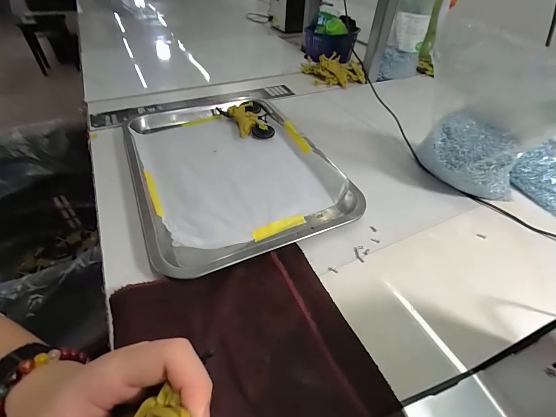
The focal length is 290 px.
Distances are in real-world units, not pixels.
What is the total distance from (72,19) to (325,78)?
2033 mm

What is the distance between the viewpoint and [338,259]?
1.059 ft

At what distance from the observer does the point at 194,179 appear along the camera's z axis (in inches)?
16.01

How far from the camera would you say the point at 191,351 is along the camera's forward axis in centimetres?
15.0

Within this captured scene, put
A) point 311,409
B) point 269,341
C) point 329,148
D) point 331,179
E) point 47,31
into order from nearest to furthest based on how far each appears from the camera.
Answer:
point 311,409 → point 269,341 → point 331,179 → point 329,148 → point 47,31

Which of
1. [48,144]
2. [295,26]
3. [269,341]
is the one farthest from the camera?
[295,26]

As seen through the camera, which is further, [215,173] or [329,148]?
[329,148]

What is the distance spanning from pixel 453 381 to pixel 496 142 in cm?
32.9

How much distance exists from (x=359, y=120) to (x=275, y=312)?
0.405 m

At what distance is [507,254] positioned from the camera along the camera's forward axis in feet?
1.132

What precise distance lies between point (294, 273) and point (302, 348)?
7.3cm

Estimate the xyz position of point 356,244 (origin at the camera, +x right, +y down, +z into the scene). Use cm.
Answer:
(9.3, 4.3, 34.1)

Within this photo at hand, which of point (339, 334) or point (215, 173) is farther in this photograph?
point (215, 173)

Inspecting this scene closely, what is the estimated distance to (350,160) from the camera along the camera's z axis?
0.457 meters

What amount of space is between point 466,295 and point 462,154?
0.180m

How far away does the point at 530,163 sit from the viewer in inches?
16.70

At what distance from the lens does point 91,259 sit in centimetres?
43.8

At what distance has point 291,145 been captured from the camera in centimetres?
46.2

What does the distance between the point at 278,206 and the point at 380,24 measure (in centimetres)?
54.0

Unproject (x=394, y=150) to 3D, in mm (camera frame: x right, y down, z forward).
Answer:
(192, -96, 471)

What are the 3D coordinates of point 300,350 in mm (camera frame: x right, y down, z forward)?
(19, 122, 248)

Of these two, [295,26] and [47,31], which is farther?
[47,31]

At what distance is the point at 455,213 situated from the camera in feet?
1.271
